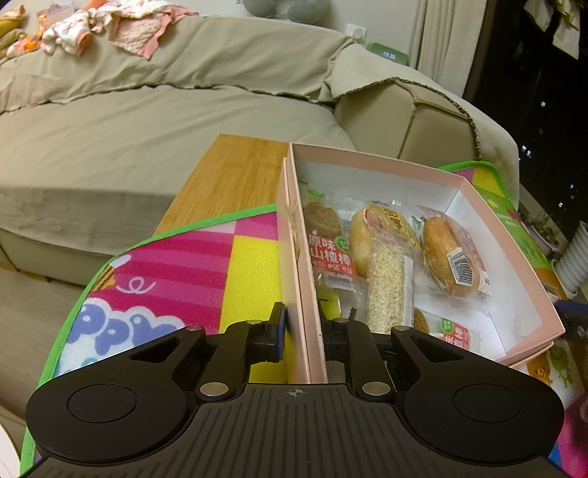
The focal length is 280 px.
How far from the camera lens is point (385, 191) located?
0.817ft

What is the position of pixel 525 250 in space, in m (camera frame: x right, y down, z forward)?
(0.340, 0.013, 0.302)

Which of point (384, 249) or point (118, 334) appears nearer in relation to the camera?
point (118, 334)

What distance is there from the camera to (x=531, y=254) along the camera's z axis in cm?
30.1

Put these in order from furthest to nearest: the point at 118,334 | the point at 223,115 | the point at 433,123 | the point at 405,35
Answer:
the point at 405,35
the point at 223,115
the point at 433,123
the point at 118,334

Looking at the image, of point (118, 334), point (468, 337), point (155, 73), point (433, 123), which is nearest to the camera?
point (118, 334)

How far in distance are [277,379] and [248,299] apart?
61 mm

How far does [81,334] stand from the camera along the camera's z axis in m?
0.129

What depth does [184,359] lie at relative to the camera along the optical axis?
2.72 inches

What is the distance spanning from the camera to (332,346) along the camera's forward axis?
0.305 ft

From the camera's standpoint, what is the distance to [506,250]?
0.602 ft

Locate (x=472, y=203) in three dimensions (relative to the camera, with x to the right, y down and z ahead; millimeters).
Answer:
(174, -38, 229)

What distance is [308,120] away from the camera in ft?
2.209

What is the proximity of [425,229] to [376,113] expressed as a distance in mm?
361

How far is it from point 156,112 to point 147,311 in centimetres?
60.6

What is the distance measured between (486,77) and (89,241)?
1119 millimetres

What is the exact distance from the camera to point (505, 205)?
406mm

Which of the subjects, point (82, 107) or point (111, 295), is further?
point (82, 107)

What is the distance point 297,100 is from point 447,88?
476 millimetres

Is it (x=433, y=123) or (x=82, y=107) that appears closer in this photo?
(x=433, y=123)

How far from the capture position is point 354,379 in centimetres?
6.4

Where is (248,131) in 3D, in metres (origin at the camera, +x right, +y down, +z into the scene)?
(-0.100, -0.235, 0.547)

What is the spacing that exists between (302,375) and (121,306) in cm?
12.5
